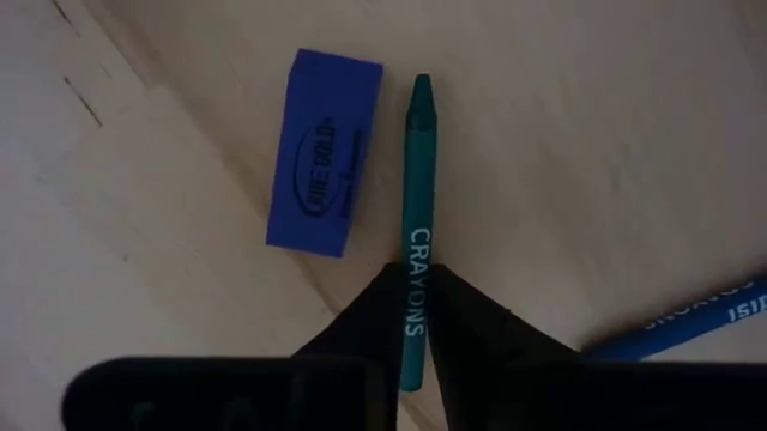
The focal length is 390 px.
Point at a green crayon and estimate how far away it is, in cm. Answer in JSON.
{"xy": [418, 180], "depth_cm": 9.6}
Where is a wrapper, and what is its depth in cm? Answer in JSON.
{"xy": [415, 281], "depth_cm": 10.3}
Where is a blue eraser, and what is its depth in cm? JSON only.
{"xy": [324, 152], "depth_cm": 9.6}
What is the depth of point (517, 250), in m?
0.11
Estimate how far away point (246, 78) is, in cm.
9.8
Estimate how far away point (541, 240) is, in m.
0.11
